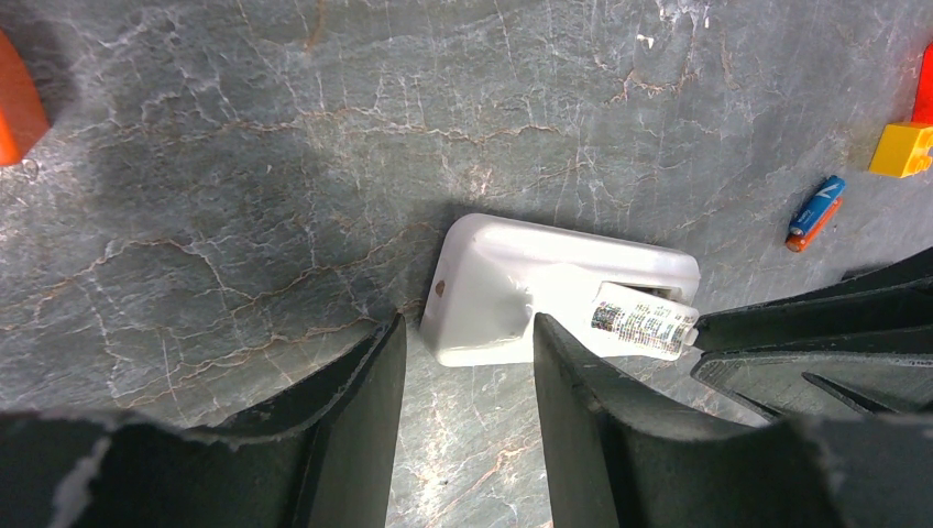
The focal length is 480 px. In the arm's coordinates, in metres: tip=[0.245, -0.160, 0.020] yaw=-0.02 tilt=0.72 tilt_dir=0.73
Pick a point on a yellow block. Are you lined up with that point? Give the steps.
Yellow block: pixel (902, 158)
Spot straight below the gripper: (467, 324)
Gap right in the picture ~ 0.333 m
Gap up in the picture ~ 0.018 m
Picture right, in the arm's axes = (cos(yaw), sin(yaw)) = (cos(-0.02), sin(-0.02)) = (1.000, -0.020)
Picture up, in the arm's axes = (-sin(yaw), cos(yaw)) = (0.020, 1.000)
Move = gap right * picture right + gap up * picture up = 0.333 * (1.000, -0.020) + 0.018 * (0.020, 1.000) = (0.333, 0.011) m
New position = tip + move = (0.245, -0.160) + (0.333, 0.011) = (0.578, -0.149) m
Distance to move = sqrt(0.333**2 + 0.011**2) = 0.333 m
Lined up (within 0.02 m)? 0.333 >= 0.02, so no
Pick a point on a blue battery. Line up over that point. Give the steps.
Blue battery: pixel (814, 209)
Spot straight below the gripper: (467, 324)
Gap right in the picture ~ 0.250 m
Gap up in the picture ~ -0.006 m, ignoring height (the point only appears above the landing spot because of the viewpoint)
Picture right, in the arm's axes = (cos(yaw), sin(yaw)) = (cos(-0.02), sin(-0.02)) = (1.000, -0.020)
Picture up, in the arm's axes = (-sin(yaw), cos(yaw)) = (0.020, 1.000)
Move = gap right * picture right + gap up * picture up = 0.250 * (1.000, -0.020) + (-0.006) * (0.020, 1.000) = (0.250, -0.011) m
New position = tip + move = (0.245, -0.160) + (0.250, -0.011) = (0.495, -0.171) m
Distance to move = sqrt(0.250**2 + (-0.011)**2) = 0.250 m
Lined up before moving (within 0.02 m)? 0.250 >= 0.02, so no
